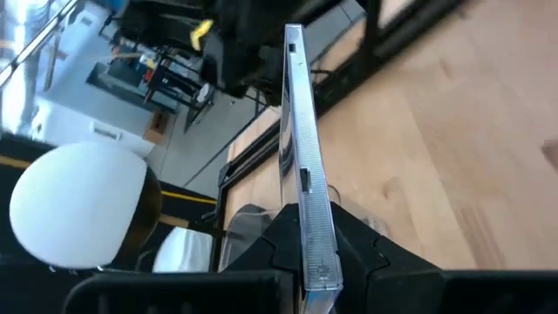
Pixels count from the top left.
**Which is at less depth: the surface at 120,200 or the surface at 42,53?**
the surface at 120,200

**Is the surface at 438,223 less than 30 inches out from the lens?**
yes

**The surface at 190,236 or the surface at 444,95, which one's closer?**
the surface at 444,95

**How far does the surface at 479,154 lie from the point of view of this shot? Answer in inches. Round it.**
about 12 inches

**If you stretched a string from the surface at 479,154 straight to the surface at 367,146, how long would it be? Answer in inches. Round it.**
about 6 inches

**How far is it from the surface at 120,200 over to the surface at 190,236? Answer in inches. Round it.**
about 50 inches

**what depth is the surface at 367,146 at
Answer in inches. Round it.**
about 18 inches

